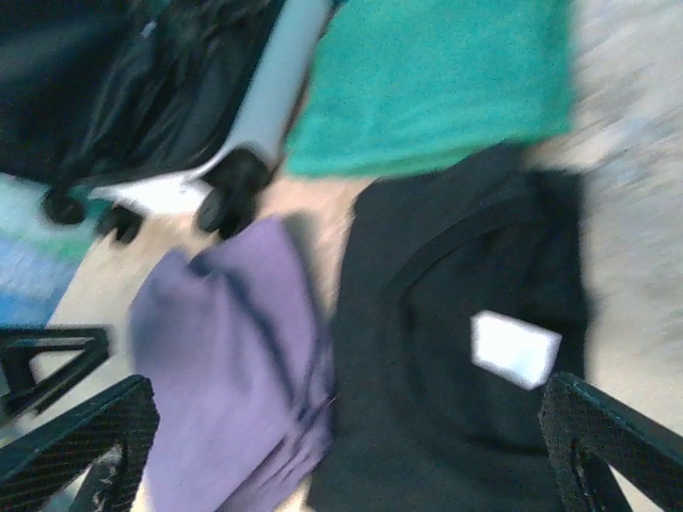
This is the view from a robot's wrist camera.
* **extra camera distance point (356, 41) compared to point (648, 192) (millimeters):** 194
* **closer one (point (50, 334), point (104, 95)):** point (50, 334)
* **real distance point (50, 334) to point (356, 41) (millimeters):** 412
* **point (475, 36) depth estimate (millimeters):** 382
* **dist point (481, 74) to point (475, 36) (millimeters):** 51
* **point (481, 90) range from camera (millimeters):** 349
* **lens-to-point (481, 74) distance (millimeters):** 358
